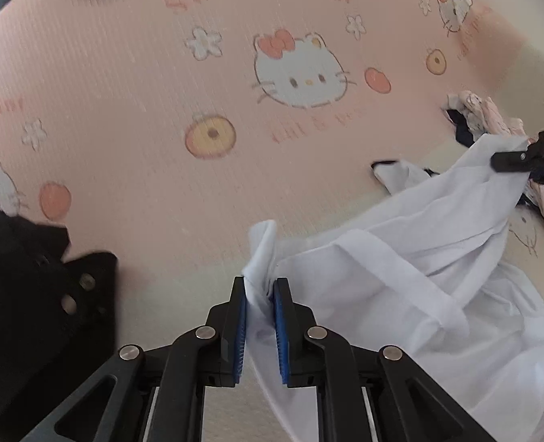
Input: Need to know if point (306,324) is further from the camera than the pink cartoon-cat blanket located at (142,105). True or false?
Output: False
